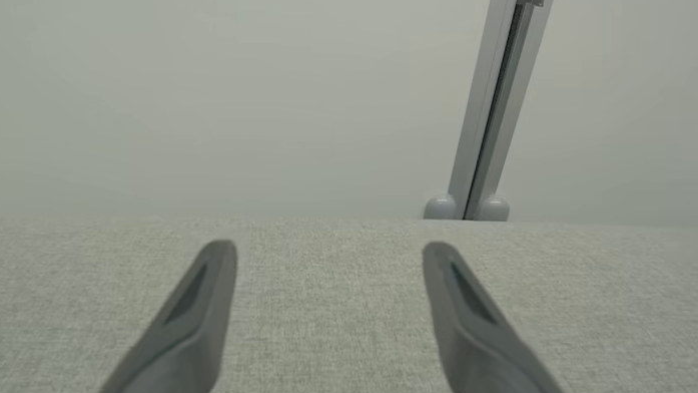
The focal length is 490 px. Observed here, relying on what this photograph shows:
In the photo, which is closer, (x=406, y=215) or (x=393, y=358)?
(x=393, y=358)

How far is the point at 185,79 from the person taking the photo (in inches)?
20.98

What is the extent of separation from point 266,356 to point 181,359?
124 mm

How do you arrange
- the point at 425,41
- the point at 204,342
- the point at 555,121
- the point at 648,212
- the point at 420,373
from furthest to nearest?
the point at 648,212 > the point at 555,121 > the point at 425,41 > the point at 420,373 > the point at 204,342

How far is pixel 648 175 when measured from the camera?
0.648m

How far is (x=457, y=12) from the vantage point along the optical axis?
20.76 inches

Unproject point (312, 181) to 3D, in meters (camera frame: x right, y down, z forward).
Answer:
(-0.043, -0.018, 0.603)

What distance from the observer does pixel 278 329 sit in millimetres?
207

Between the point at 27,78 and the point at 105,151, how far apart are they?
10.6cm

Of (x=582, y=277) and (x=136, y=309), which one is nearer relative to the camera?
(x=136, y=309)

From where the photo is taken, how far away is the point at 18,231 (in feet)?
0.905

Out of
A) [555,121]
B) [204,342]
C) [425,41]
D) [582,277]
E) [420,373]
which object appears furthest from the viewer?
[555,121]

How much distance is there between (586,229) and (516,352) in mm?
281

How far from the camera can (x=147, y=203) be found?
1.947 feet

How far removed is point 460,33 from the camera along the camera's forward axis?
53.8 cm

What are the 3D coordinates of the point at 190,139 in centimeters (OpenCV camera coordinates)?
(-18.0, -6.5, 56.5)

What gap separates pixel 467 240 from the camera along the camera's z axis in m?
0.298

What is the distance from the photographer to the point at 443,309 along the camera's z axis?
89mm

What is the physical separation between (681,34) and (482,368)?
64.1cm

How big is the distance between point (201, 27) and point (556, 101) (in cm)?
40.9

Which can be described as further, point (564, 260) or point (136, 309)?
point (564, 260)

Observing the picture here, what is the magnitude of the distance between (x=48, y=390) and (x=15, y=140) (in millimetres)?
481

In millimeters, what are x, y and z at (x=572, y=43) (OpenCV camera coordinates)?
(250, -171, 557)
